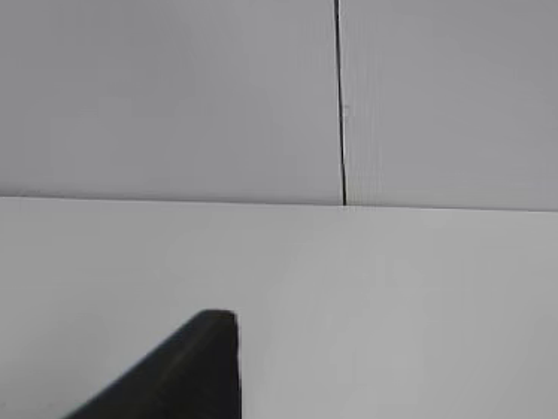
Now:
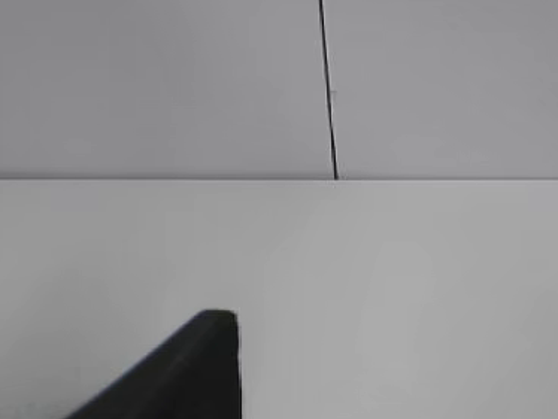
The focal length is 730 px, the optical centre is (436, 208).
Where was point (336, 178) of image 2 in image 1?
[345, 204]
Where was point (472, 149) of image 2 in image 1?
[475, 180]
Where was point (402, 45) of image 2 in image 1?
[412, 79]
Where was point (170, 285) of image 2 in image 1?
[184, 298]
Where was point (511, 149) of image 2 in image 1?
[512, 181]
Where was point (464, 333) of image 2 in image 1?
[465, 351]
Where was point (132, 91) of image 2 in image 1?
[155, 115]
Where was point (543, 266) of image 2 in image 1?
[542, 291]
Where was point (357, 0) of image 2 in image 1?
[372, 36]
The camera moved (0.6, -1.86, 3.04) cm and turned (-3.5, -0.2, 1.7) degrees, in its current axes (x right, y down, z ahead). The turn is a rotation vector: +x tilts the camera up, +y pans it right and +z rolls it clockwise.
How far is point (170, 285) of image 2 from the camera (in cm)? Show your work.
In image 1: (184, 298)
Lens distortion: small
With the camera's turn undone = (184, 298) rotated by (3.5, 0.2, -1.7) degrees = (190, 260)
Shift in y = 260 - 285 = -25 px
Pixels from centre = 260 - 208 = 52 px
Depth = (focal length * move down - pixels from centre * move ahead) / shift = (730 * (-1.86) - 52 * 3.04) / (-25) = (-1357.8 - 158.08) / (-25) = -1515.88 / (-25) = 60.6 cm
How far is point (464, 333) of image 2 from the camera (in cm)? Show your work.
In image 1: (465, 351)
Lens distortion: small
With the camera's turn undone = (465, 351) rotated by (3.5, 0.2, -1.7) degrees = (471, 304)
Shift in y = 304 - 333 = -29 px
Pixels from centre = 304 - 208 = 96 px
Depth = (focal length * move down - pixels from centre * move ahead) / shift = (730 * (-1.86) - 96 * 3.04) / (-29) = (-1357.8 - 291.84) / (-29) = -1649.64 / (-29) = 56.9 cm
